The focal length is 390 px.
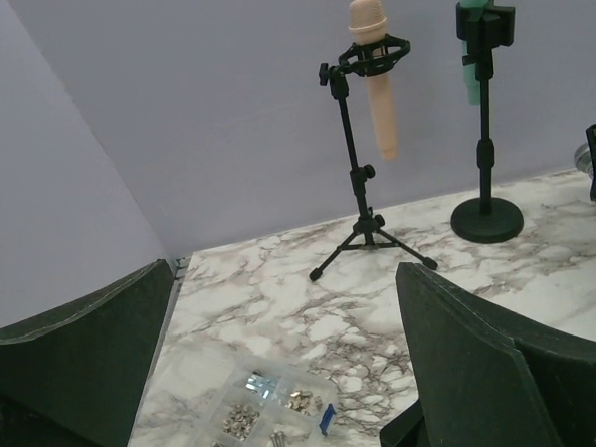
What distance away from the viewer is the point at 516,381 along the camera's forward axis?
67 mm

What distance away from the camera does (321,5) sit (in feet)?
1.845

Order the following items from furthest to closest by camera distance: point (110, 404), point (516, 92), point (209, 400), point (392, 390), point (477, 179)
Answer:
point (477, 179) → point (516, 92) → point (209, 400) → point (392, 390) → point (110, 404)

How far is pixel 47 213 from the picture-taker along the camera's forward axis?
52.5cm

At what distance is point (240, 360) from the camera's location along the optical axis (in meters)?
0.557

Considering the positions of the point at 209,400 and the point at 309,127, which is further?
the point at 309,127

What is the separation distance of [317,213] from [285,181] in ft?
0.304

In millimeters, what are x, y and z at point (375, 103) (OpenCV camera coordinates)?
(114, -176, 576)

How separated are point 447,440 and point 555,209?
25.77 inches

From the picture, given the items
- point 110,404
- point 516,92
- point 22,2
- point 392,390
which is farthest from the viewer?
point 516,92

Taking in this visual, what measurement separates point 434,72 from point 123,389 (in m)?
0.640

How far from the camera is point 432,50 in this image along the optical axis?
597mm

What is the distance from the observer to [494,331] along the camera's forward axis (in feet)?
0.260

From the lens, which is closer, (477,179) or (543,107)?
(543,107)

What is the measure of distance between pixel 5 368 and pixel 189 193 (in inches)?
27.40

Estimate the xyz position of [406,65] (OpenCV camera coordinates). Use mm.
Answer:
(170, -247, 611)

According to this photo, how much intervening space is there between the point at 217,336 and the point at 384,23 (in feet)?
1.653

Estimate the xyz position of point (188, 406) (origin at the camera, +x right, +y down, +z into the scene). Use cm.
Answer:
(-14.5, 24.2, 51.8)

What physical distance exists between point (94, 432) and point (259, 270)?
61.3 centimetres

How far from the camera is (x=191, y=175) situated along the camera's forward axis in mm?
719

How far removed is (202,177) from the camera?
0.722 metres

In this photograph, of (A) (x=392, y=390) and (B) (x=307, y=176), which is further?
(B) (x=307, y=176)

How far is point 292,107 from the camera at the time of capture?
2.128 ft
